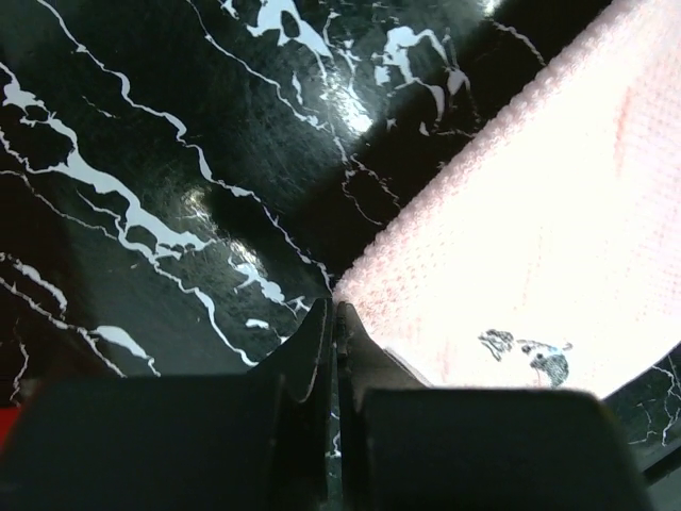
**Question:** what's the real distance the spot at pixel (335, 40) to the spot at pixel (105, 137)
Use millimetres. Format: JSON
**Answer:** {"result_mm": 98}

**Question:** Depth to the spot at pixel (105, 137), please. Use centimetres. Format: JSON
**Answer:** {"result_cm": 16.0}

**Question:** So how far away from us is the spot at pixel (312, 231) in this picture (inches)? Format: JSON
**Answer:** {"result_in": 7.7}

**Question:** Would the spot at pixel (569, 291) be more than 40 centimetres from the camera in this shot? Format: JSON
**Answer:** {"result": false}

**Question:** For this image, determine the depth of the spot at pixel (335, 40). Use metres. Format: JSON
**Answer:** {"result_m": 0.164}

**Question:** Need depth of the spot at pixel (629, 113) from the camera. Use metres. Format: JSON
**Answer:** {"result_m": 0.192}

